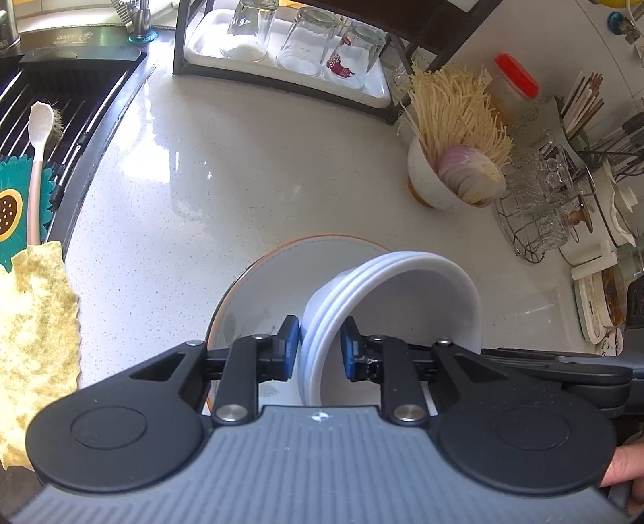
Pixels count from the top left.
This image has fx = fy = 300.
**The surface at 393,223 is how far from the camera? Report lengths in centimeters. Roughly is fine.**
Approx. 32cm

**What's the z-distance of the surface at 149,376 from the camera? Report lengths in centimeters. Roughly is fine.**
Approx. 7cm

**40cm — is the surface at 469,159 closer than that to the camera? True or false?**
True

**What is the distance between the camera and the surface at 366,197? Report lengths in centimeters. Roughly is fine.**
Approx. 32cm

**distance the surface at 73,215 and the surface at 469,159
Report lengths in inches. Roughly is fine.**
Approx. 14in

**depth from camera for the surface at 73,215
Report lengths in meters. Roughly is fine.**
Approx. 0.19m

